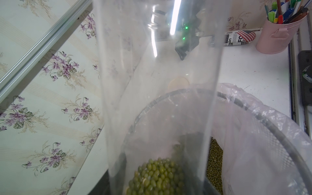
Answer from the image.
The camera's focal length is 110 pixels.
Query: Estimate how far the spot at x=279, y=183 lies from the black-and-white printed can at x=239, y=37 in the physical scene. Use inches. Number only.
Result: 21.6
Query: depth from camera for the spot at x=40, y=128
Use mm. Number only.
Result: 419
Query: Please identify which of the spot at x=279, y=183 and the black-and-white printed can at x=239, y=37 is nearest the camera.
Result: spot at x=279, y=183
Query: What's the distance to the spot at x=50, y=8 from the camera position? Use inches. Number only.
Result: 15.8
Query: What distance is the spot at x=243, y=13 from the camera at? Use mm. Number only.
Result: 544
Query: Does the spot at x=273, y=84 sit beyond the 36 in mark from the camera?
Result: no
